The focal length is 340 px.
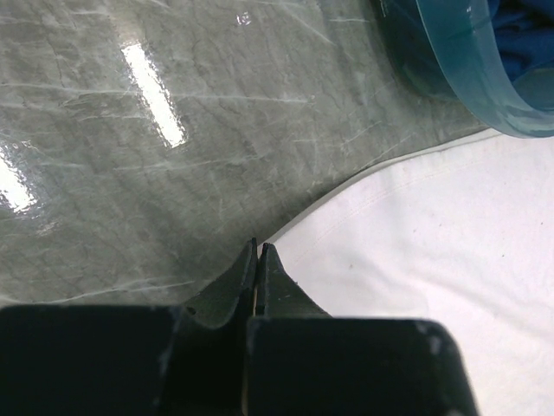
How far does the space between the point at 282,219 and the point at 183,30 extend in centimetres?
12.1

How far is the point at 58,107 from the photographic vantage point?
15.7 cm

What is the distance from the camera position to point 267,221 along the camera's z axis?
8.48 inches

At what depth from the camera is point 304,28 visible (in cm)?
20.0

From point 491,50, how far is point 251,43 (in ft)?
0.391

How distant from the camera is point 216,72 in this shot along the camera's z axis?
0.184 meters

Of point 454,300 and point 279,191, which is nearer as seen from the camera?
point 279,191

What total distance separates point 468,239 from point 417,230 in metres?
0.070

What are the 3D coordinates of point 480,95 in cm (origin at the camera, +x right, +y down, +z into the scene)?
(9.9, -5.5, 16.2)

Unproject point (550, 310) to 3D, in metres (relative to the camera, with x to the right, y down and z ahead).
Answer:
(0.327, 0.120, 0.400)

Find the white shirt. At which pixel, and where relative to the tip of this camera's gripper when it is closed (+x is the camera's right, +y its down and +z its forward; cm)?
[433,243], offset (13.7, 1.0, 13.1)

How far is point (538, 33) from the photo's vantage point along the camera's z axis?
0.219 meters

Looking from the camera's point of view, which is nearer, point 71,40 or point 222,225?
point 71,40

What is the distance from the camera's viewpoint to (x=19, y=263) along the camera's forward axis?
163mm

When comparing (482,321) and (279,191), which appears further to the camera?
(482,321)

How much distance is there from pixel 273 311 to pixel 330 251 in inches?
6.34

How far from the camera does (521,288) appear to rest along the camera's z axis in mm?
359

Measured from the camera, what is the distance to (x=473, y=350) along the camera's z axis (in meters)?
0.345
